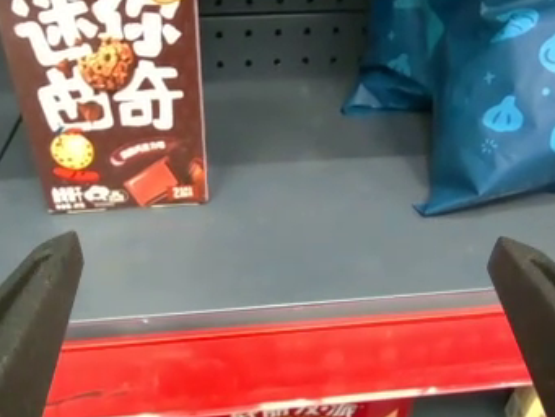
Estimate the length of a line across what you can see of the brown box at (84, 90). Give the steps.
Actual size ≈ 9.4 cm
Edges: (16, 94), (200, 84)
Size in the image = √((200 - 16)² + (94 - 84)²) = 184 px
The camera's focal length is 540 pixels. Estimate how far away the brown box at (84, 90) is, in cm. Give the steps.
Depth = focal length · actual size / size in the image = 540 · 9.4 / 184 = 27.6 cm
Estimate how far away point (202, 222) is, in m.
0.30
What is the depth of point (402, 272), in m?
0.27
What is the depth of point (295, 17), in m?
0.46
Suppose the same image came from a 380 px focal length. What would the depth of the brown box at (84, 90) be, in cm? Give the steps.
Depth = focal length · actual size / size in the image = 380 · 9.4 / 184 = 19.4 cm
